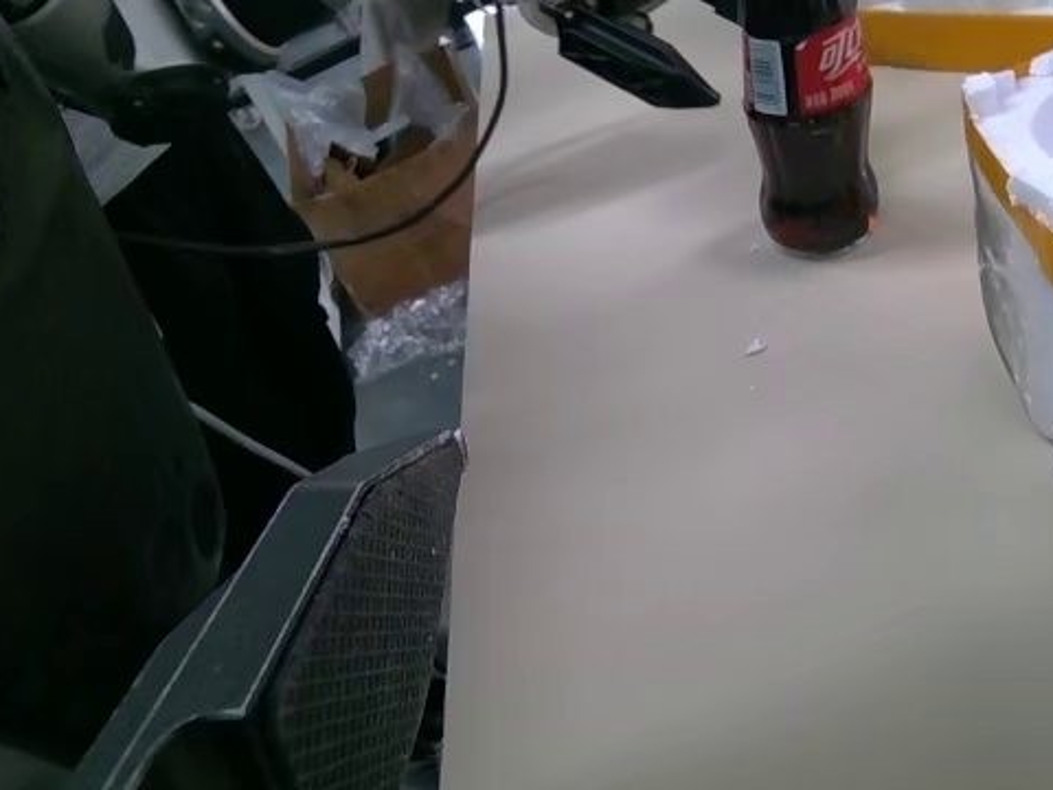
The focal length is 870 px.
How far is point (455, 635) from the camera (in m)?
0.31
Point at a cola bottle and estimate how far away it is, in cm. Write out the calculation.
Location: (808, 84)
Edges: (745, 69), (865, 62)
Size in the image = √((865 − 745)² + (69 − 62)²) = 120 px
Real size ≈ 5.0 cm
Distance = focal length × real size ÷ size in the image = 870 × 5.0 ÷ 120 = 36.2 cm
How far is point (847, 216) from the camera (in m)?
0.40
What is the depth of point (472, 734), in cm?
28.2
